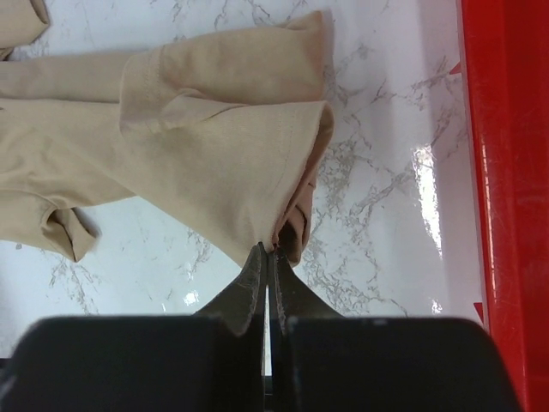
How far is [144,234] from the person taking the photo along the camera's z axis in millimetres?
301

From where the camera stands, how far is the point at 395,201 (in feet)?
0.743

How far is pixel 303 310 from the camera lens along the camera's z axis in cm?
8.0

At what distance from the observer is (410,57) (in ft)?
0.673

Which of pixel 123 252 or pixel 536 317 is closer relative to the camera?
pixel 536 317

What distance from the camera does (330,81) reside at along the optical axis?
223 millimetres

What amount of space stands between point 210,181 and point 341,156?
0.092 metres

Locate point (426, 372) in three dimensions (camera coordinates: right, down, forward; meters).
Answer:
(0.014, 0.015, 0.031)

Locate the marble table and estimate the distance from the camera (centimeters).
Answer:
(377, 197), 23.0 centimeters

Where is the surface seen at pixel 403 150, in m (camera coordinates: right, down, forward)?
(0.085, -0.037, 0.218)

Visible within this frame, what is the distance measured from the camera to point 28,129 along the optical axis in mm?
296

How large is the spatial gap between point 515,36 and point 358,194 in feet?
0.408

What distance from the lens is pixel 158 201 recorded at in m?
0.221

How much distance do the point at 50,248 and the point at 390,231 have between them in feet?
1.051

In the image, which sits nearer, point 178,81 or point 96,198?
point 178,81

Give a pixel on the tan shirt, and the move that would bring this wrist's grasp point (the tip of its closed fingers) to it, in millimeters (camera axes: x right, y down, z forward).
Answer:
[197, 146], offset (-45, -58, 59)

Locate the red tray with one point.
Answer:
(506, 171)

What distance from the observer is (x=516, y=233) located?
0.140 meters

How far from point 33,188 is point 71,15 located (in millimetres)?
158

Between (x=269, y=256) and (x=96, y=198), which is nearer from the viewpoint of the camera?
(x=269, y=256)
